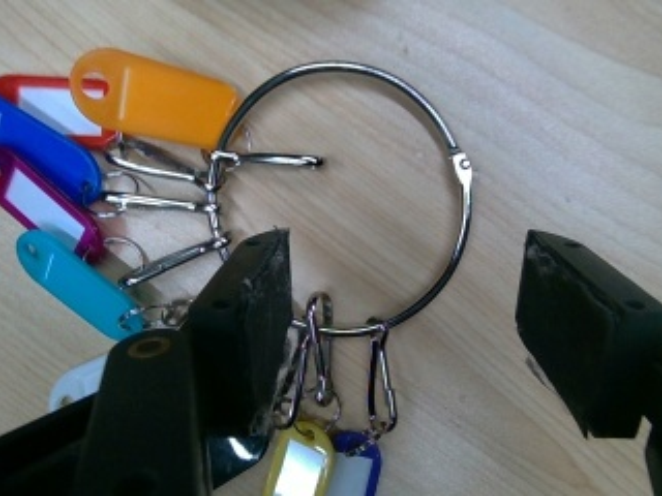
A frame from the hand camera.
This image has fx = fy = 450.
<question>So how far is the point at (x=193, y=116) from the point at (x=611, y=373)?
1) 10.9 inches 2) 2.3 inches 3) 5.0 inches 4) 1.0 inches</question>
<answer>3</answer>
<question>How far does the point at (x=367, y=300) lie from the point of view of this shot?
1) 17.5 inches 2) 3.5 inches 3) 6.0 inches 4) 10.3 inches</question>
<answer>3</answer>
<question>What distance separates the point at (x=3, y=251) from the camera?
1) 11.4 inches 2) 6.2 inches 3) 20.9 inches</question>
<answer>2</answer>
